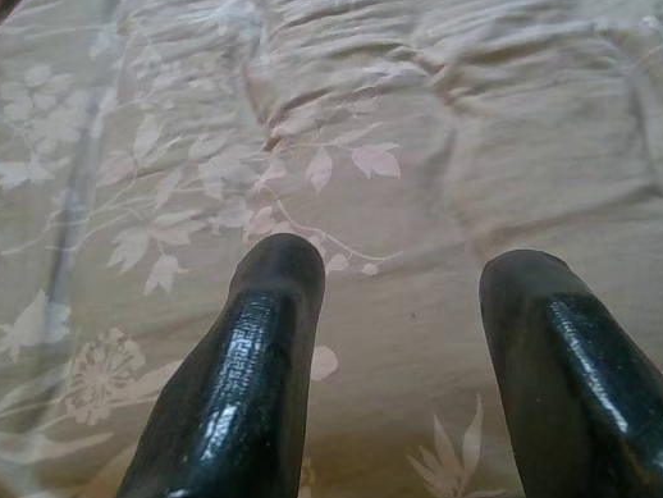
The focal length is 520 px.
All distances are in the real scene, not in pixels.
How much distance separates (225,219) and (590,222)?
247mm

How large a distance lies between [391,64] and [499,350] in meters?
0.363

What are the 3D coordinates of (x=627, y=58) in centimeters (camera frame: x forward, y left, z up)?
(35.8, -21.4, 13.8)

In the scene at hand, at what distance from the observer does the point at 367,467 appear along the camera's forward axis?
297 millimetres

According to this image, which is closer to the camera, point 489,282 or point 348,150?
point 489,282

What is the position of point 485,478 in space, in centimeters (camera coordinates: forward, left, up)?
(28.8, -8.7, -12.9)

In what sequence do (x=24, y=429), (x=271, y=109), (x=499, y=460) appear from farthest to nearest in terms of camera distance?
(x=271, y=109) → (x=24, y=429) → (x=499, y=460)

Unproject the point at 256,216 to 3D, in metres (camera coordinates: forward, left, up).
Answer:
(0.375, 0.054, 0.023)

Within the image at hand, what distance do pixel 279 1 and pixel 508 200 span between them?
0.995ft

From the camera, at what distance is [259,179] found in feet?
1.278

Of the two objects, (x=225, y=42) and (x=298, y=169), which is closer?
(x=298, y=169)

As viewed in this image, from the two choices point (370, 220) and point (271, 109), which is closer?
point (370, 220)

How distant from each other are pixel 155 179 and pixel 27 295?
12.3 centimetres

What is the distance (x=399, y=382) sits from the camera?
0.977ft

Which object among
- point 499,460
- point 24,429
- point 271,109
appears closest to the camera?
point 499,460

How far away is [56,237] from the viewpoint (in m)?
0.409

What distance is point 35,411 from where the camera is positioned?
34.8cm

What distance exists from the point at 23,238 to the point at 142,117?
13.6cm

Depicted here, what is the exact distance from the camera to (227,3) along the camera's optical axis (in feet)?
1.660

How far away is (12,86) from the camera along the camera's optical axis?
51.5cm

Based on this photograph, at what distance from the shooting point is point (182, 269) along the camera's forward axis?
36.8cm

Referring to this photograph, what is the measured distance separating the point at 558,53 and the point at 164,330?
34.7cm

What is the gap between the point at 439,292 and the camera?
12.39 inches
